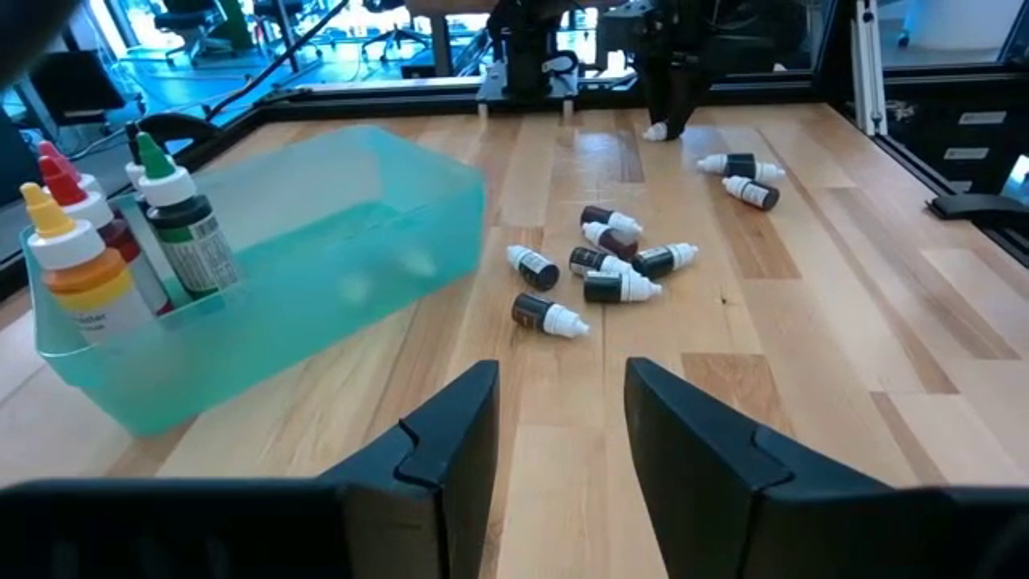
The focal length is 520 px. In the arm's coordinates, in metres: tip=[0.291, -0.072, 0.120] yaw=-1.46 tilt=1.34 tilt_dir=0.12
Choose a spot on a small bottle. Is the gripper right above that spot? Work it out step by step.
Small bottle: at (537, 314)
Where the gripper would land: below the image
Gap right in the image ≈ -0.001 m
Gap up in the image ≈ 0.171 m
Image right, in the arm's axes = (cos(yaw), sin(yaw)) = (cos(-1.46), sin(-1.46)) = (0.111, -0.994)
Image up, in the arm's axes = (-sin(yaw), cos(yaw)) = (0.994, 0.111)
Move = gap right × image right + gap up × image up = -0.001 × (0.111, -0.994) + 0.171 × (0.994, 0.111) = (0.170, 0.020) m
Target = tip + move = (0.291, -0.072) + (0.170, 0.020) = (0.461, -0.052) m
Length of the move = √(0.170² + 0.020²) = 0.171 m
Lined up (within 0.02 m)? 0.171 ≥ 0.02, so no
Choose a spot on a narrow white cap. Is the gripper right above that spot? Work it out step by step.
Narrow white cap: at (169, 190)
Where the gripper would land: below the image
Gap right in the image ≈ -0.217 m
Gap up in the image ≈ 0.207 m
Image right, in the arm's axes = (cos(yaw), sin(yaw)) = (cos(-1.46), sin(-1.46)) = (0.111, -0.994)
Image up, in the arm's axes = (-sin(yaw), cos(yaw)) = (0.994, 0.111)
Move = gap right × image right + gap up × image up = -0.217 × (0.111, -0.994) + 0.207 × (0.994, 0.111) = (0.182, 0.239) m
Target = tip + move = (0.291, -0.072) + (0.182, 0.239) = (0.473, 0.167) m
Length of the move = √(0.182² + 0.239²) = 0.300 m
Lined up (within 0.02 m)? 0.300 ≥ 0.02, so no
